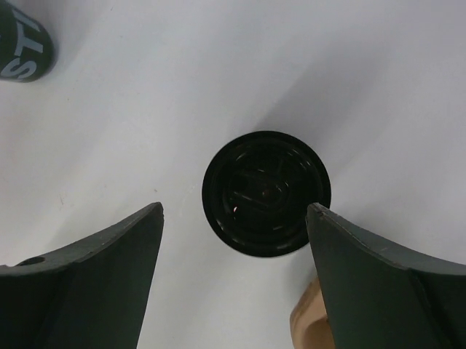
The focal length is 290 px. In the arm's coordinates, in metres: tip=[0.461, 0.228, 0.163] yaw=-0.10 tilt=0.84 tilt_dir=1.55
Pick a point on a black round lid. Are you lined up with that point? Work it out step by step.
Black round lid: pixel (263, 179)
Spot straight below the gripper: (243, 192)
Offset right in the picture ~ 0.015 m
Offset up in the picture ~ 0.011 m
Picture right, in the arm's axes = (cos(yaw), sin(yaw)) = (cos(-0.10), sin(-0.10)) = (0.995, -0.100)
Picture up, in the arm's axes = (-sin(yaw), cos(yaw)) = (0.100, 0.995)
Move = offset right * picture right + offset up * picture up = 0.015 * (0.995, -0.100) + 0.011 * (0.100, 0.995) = (0.016, 0.009) m
Target = tip + move = (0.461, 0.228) + (0.016, 0.009) = (0.477, 0.237) m
Distance to move = sqrt(0.016**2 + 0.009**2) = 0.018 m
Lined up (within 0.02 m)? 0.018 < 0.02, so yes
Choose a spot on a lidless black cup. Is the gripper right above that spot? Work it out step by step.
Lidless black cup: pixel (26, 45)
Spot straight below the gripper: (243, 192)
Offset right in the picture ~ -0.191 m
Offset up in the picture ~ 0.129 m
Picture right, in the arm's axes = (cos(yaw), sin(yaw)) = (cos(-0.10), sin(-0.10)) = (0.995, -0.100)
Picture up, in the arm's axes = (-sin(yaw), cos(yaw)) = (0.100, 0.995)
Move = offset right * picture right + offset up * picture up = -0.191 * (0.995, -0.100) + 0.129 * (0.100, 0.995) = (-0.177, 0.147) m
Target = tip + move = (0.461, 0.228) + (-0.177, 0.147) = (0.284, 0.375) m
Distance to move = sqrt((-0.177)**2 + 0.147**2) = 0.230 m
Lined up (within 0.02 m)? 0.230 >= 0.02, so no
